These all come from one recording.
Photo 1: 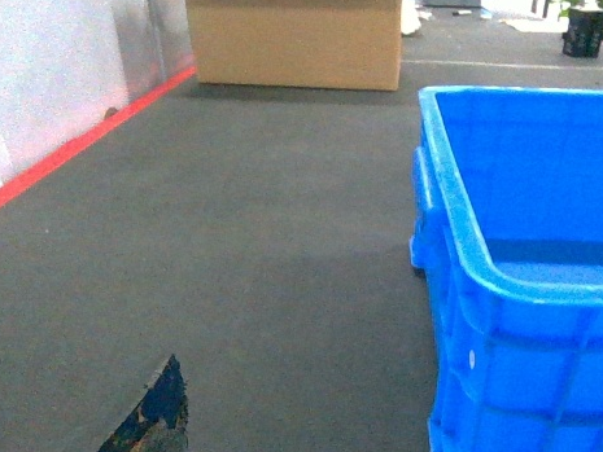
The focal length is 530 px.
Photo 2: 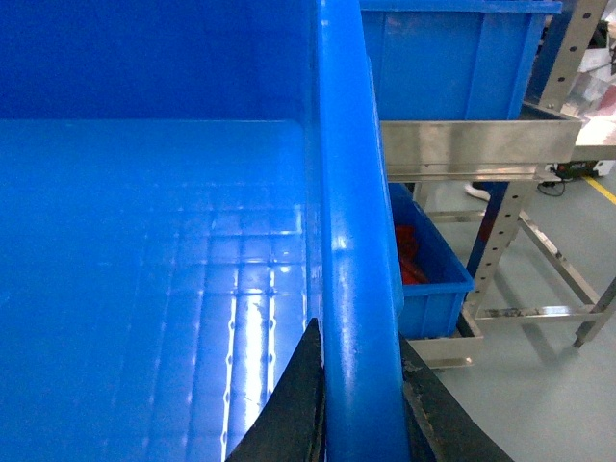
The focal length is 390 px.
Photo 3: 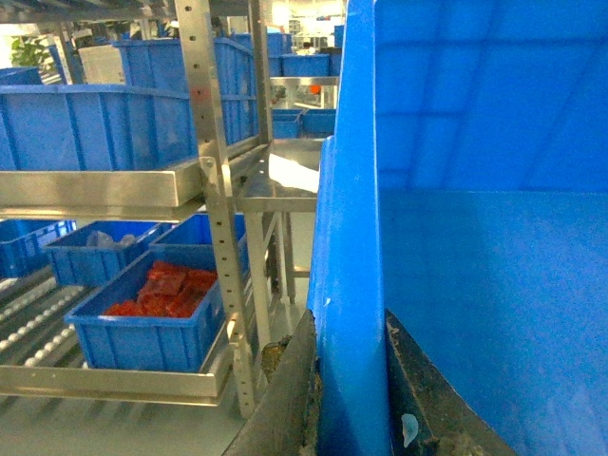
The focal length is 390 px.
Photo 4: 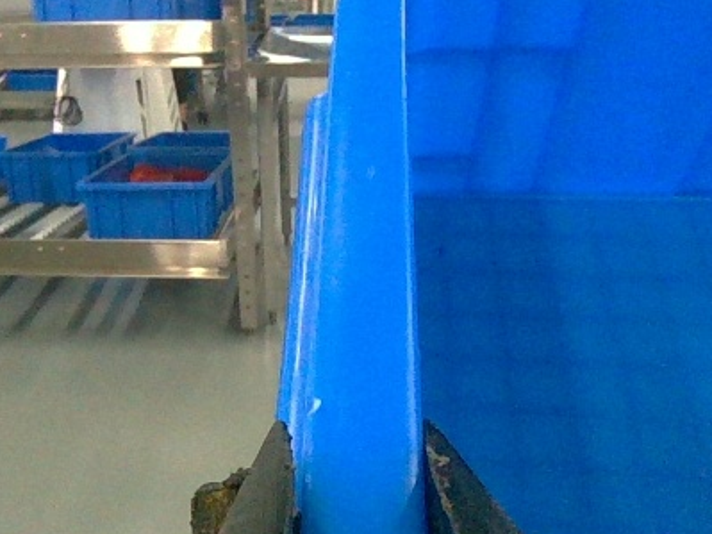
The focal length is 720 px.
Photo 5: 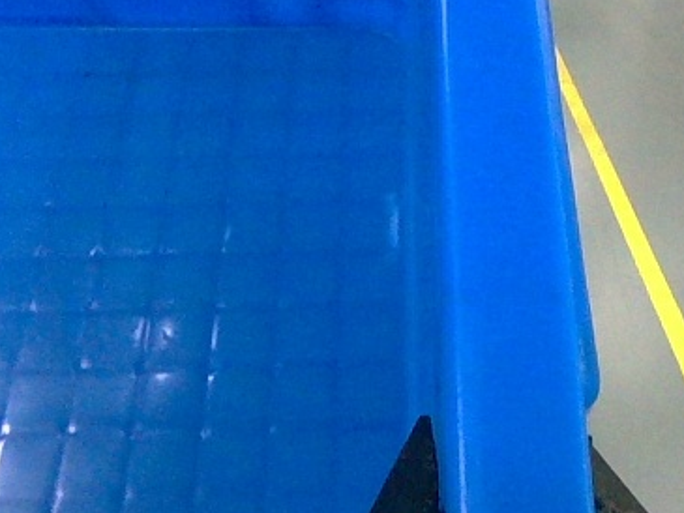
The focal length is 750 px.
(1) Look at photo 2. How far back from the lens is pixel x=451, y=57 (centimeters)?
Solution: Roughly 53.9 cm.
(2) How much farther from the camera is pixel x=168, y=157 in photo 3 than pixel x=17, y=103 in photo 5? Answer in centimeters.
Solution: 56.4 cm.
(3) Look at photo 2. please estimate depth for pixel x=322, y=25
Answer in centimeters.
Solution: Roughly 12.6 cm.
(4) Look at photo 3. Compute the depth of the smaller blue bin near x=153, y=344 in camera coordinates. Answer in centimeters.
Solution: Roughly 100.4 cm.
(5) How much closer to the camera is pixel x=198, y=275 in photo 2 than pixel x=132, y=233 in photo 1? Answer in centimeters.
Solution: 37.7 cm.
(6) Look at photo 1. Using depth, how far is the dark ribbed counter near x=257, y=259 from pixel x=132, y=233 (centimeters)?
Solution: Roughly 16.4 cm.
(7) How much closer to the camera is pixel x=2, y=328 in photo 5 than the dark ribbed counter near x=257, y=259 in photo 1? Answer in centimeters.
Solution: 29.3 cm.
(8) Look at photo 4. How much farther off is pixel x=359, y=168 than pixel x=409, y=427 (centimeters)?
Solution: Roughly 3.2 cm.
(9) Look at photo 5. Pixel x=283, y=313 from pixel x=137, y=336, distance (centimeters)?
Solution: Roughly 5.0 cm.
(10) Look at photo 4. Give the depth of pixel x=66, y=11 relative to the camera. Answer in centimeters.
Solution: Roughly 155.4 cm.
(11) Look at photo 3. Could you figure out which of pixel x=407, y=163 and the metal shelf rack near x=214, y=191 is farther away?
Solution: The metal shelf rack near x=214, y=191.
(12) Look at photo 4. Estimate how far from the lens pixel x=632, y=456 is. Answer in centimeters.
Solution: Roughly 26.6 cm.
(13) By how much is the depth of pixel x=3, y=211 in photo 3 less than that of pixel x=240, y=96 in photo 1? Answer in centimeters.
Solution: 38.3 cm.
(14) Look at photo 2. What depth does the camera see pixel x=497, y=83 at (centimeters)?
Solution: Roughly 57.1 cm.
